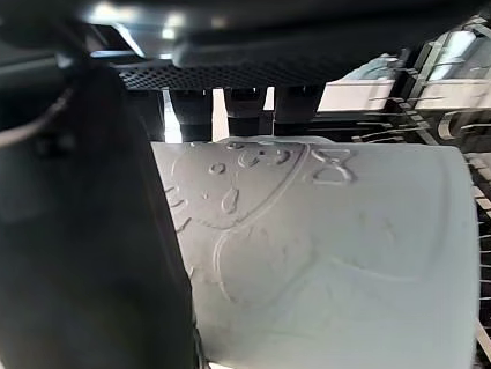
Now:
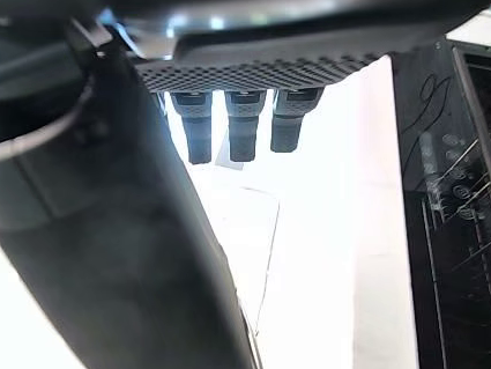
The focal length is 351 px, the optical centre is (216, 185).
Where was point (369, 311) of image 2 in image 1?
out of view
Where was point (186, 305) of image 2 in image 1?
on the gripper
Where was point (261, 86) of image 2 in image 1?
on the gripper
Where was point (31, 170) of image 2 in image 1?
on the gripper
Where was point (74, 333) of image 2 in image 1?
on the gripper
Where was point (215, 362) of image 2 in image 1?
on the gripper
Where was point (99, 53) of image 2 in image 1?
on the gripper
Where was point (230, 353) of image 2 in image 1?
on the gripper
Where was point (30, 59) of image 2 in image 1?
on the gripper
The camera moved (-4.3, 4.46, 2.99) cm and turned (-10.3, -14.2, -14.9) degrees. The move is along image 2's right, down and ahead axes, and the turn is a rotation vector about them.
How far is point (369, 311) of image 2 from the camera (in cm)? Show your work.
Match in image 1: out of view, so can't triangulate
Depth ≈ 21.9 cm
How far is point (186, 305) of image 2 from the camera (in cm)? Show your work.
Match in image 1: it moves with the camera, so can't triangulate
Depth ≈ 6.5 cm
